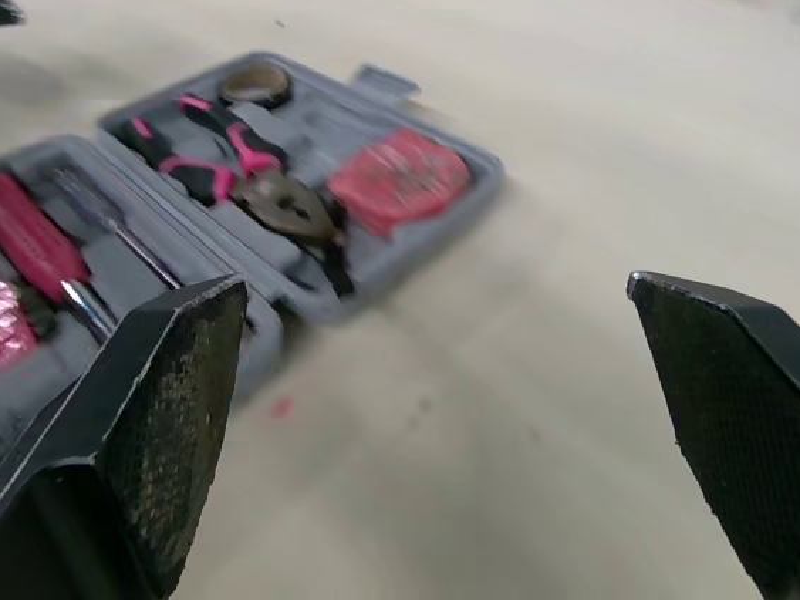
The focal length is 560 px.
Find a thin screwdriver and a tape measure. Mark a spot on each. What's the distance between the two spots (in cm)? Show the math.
Thin screwdriver: at (39, 250), depth ≈ 22.7 cm
Tape measure: at (405, 179), depth ≈ 24.6 cm
Difference in the image plane ≈ 15.5 cm
Depth difference = 24.6 - 22.7 = 1.9 cm
Straight-line distance = √(difference in the image plane² + depth difference²) = √(15.5² + 1.9²) = 15.6 cm
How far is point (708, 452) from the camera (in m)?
0.078
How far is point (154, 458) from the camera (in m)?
0.063
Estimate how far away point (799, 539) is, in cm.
6.2
